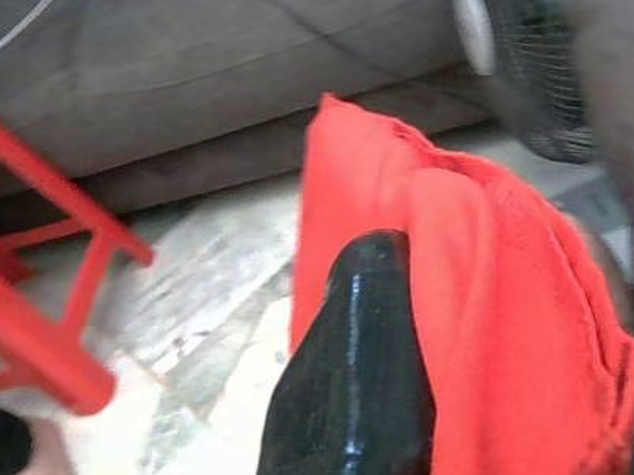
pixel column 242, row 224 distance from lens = 114 cm.
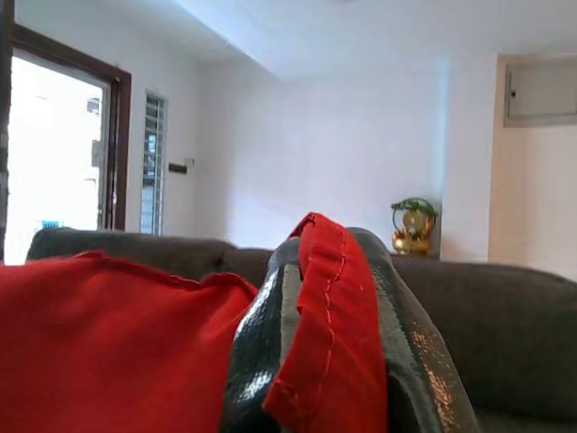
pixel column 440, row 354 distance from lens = 6 cm.
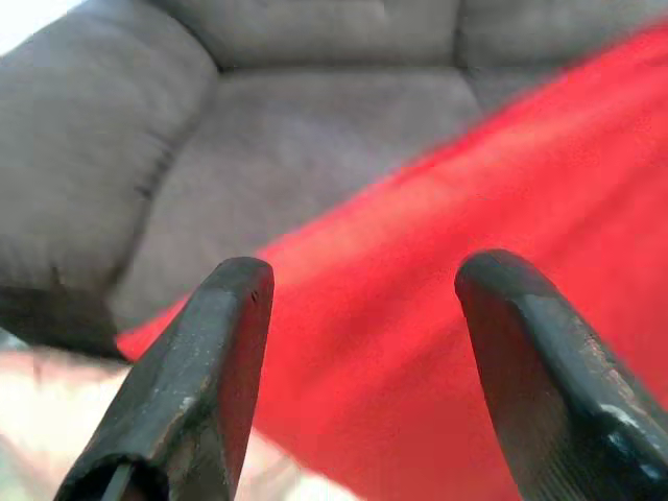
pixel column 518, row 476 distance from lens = 7 cm.
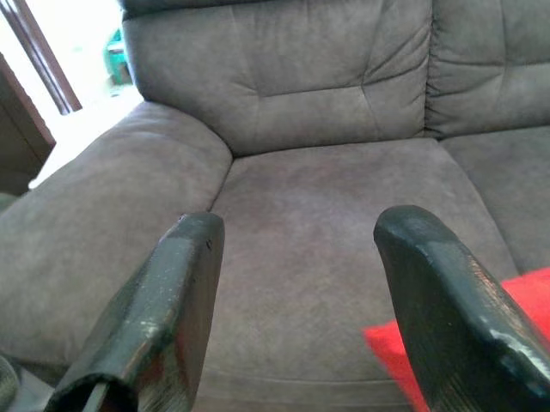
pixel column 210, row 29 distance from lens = 74 cm.
